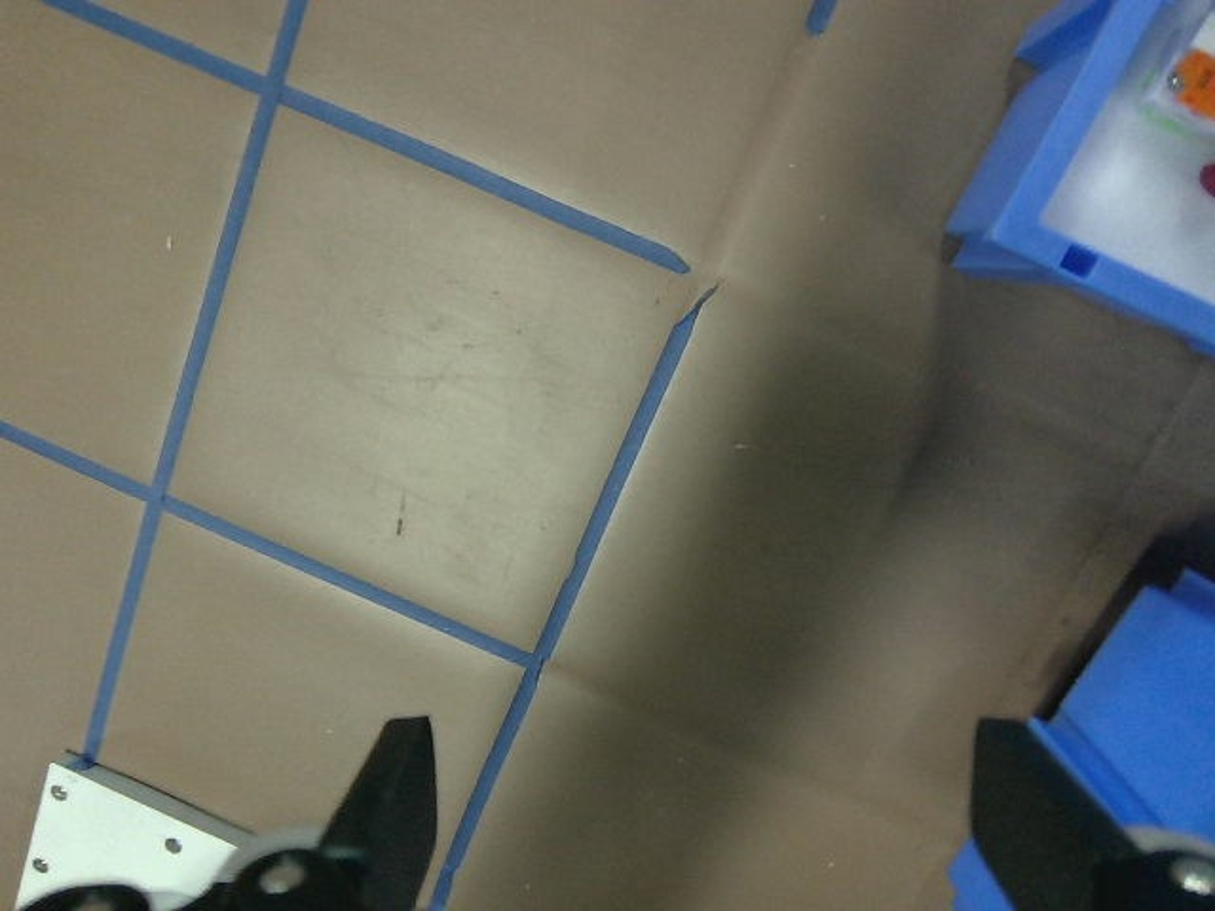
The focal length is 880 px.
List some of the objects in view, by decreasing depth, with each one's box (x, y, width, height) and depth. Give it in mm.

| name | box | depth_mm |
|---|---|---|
| white metal plate | [17, 763, 218, 144] | 560 |
| blue plastic bin | [951, 573, 264, 338] | 399 |

